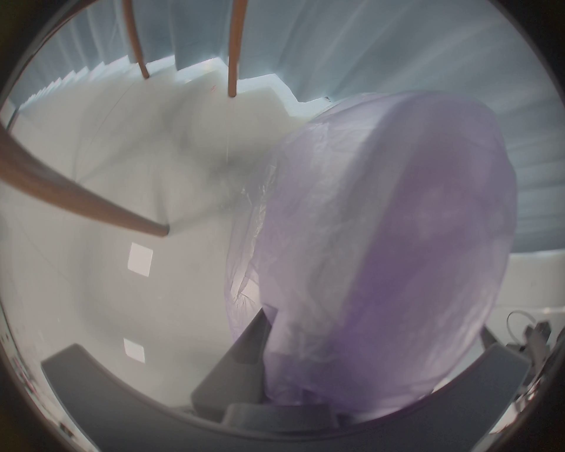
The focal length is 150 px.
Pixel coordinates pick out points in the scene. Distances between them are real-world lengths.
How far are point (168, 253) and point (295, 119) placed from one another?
513mm

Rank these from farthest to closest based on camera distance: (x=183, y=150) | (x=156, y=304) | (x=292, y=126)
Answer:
(x=292, y=126), (x=183, y=150), (x=156, y=304)

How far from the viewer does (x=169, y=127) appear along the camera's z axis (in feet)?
0.986

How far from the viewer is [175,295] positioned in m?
0.288

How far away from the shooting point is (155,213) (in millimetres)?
289

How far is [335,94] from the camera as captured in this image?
395 millimetres

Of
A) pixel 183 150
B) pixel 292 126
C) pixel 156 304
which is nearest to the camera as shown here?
pixel 156 304

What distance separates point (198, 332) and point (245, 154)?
46.3cm

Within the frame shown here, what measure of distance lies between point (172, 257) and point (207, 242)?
3.54 inches

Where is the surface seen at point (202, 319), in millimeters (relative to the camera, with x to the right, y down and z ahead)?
(-189, 220, 302)

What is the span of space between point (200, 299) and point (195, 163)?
1.058 feet

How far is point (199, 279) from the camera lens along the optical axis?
311mm

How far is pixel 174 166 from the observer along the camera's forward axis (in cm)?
30.6

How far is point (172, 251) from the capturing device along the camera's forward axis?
0.974 ft

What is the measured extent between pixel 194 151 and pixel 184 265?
274mm

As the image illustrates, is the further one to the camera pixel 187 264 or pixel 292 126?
pixel 292 126

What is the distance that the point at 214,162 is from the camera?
0.338 metres

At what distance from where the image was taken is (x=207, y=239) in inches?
12.78

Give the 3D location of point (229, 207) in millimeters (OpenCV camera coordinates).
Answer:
(-124, -46, 345)

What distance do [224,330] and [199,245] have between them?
0.704ft

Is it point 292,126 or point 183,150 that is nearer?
point 183,150

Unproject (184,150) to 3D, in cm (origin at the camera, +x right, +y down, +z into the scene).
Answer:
(-24.5, -18.9, 31.4)

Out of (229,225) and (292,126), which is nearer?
(229,225)
